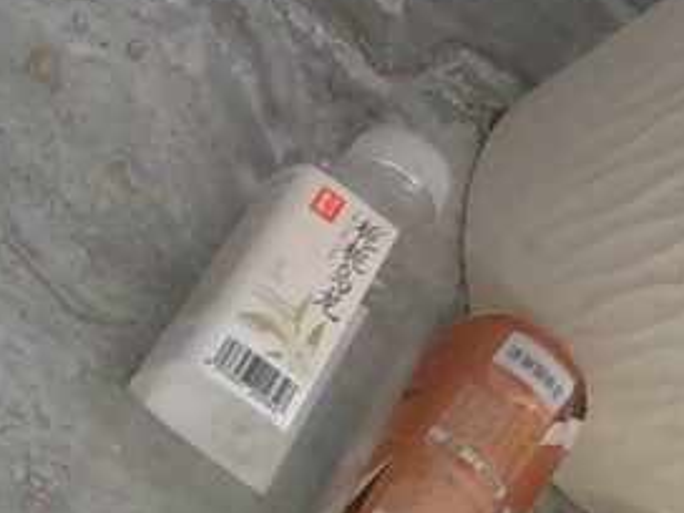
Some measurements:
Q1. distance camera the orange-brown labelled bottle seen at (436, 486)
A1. 29.9 centimetres

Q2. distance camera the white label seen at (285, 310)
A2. 29.2 centimetres

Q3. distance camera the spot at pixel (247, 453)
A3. 30.1 centimetres

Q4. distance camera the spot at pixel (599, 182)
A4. 33.6 centimetres

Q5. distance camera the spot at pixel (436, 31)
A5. 42.9 centimetres

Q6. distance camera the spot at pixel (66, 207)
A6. 31.6 centimetres

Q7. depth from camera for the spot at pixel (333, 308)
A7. 30.1 centimetres

